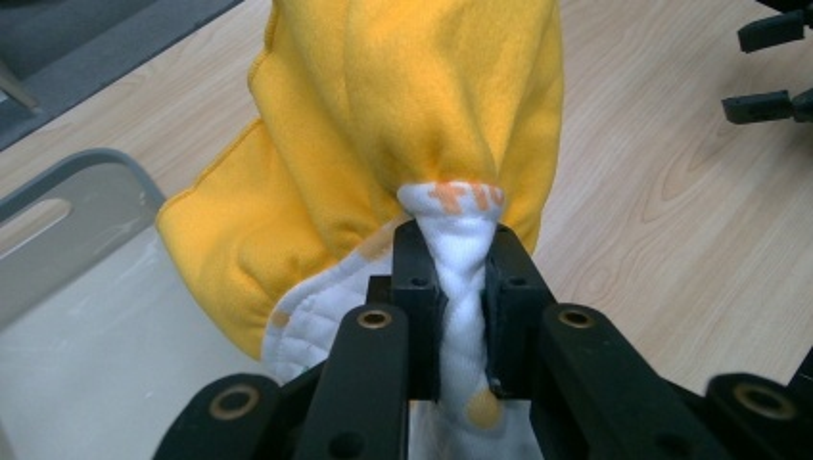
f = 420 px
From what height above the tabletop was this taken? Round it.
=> The lens's height over the tabletop is 31 centimetres.
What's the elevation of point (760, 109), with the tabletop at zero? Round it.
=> Relative to the tabletop, the height of point (760, 109) is 5 centimetres.
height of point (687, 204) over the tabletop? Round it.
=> Relative to the tabletop, the height of point (687, 204) is 0 centimetres.
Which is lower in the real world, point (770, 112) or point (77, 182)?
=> Of point (770, 112) and point (77, 182), point (770, 112) is lower.
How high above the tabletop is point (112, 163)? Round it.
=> Relative to the tabletop, the height of point (112, 163) is 8 centimetres.
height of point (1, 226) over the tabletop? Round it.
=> Relative to the tabletop, the height of point (1, 226) is 6 centimetres.
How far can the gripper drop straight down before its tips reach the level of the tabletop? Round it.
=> To bring its tips level with the tabletop, the hand must descend 20 centimetres.
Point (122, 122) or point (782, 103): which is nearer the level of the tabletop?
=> The one that's lower is point (122, 122).
